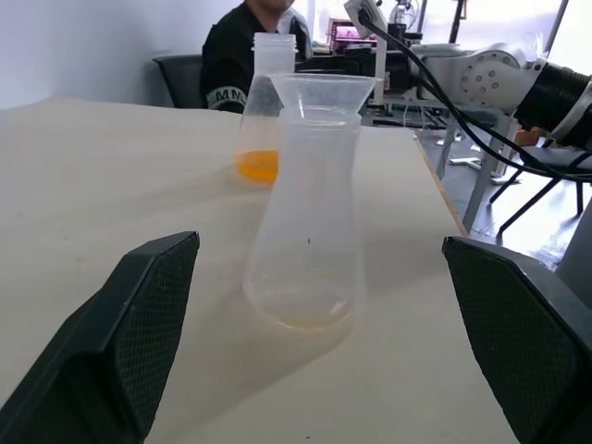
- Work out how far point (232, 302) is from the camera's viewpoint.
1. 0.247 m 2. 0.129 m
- 1
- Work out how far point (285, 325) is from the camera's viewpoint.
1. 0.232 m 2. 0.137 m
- 1
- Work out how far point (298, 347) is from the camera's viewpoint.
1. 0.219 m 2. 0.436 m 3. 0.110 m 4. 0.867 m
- 1
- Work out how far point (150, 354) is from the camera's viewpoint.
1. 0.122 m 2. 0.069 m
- 2
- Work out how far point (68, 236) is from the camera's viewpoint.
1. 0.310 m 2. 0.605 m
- 1
